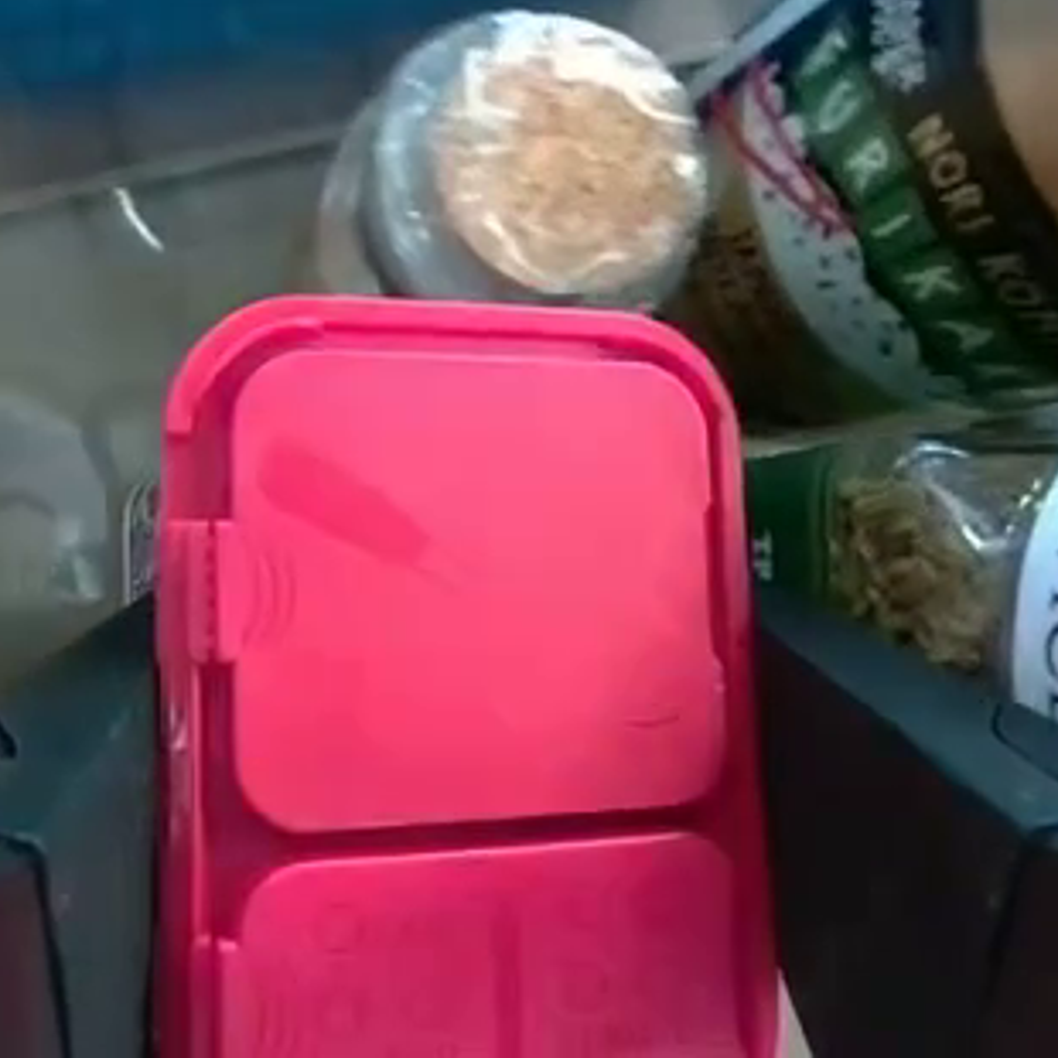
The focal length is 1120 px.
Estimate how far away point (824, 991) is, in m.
0.082
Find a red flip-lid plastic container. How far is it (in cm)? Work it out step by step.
Pixel: (465, 854)
Endpoints: (165, 677), (749, 677)
Apparent size = 749 - 165 = 584 px
Physical size ≈ 4.3 cm
Depth = focal length · physical size / apparent size = 1120 · 4.3 / 584 = 8.2 cm
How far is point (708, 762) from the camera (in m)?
0.081
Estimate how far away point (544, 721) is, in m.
0.080
